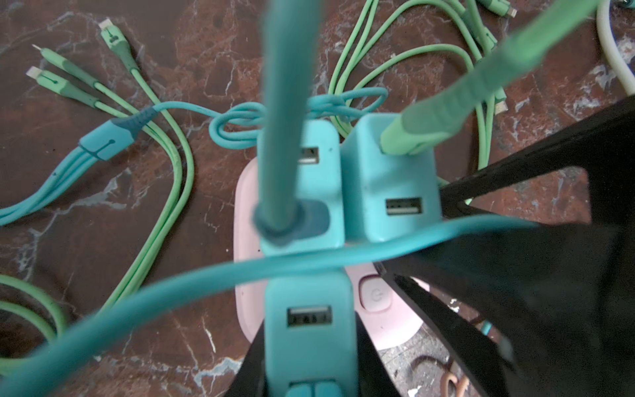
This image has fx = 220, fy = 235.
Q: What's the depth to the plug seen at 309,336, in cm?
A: 6.0 cm
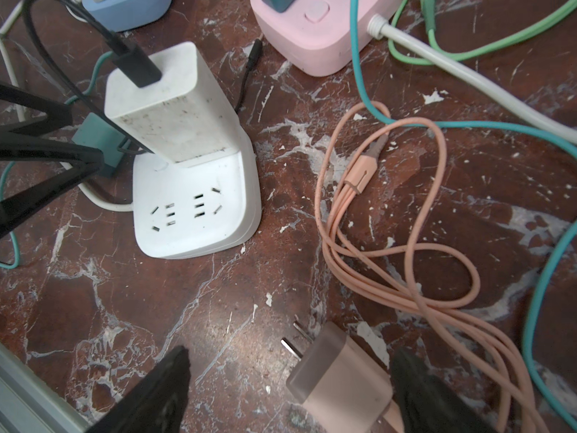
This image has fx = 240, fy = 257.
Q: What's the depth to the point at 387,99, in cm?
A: 17.9 cm
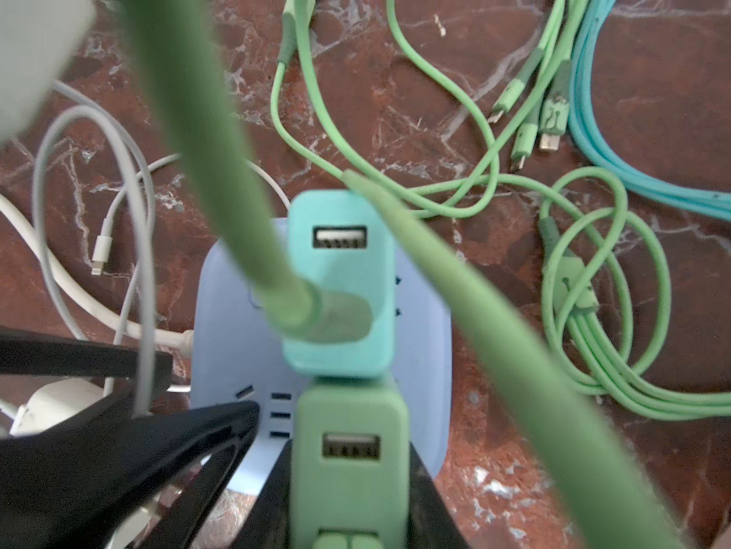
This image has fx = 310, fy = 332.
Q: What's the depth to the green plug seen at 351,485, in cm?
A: 6.4 cm
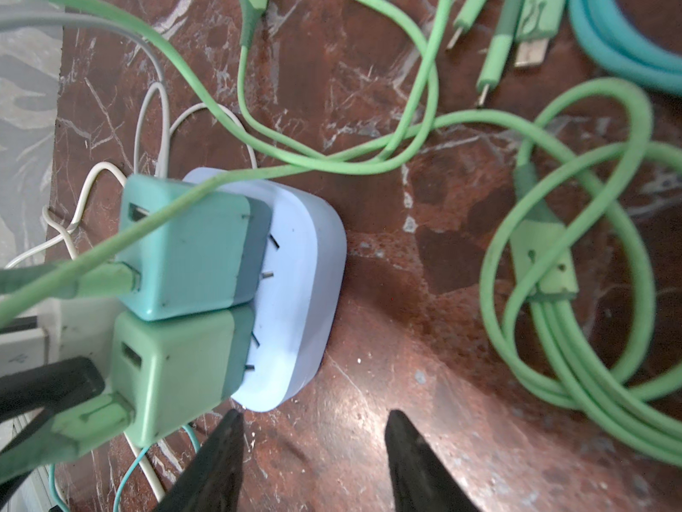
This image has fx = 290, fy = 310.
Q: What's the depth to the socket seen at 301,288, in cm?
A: 11.3 cm
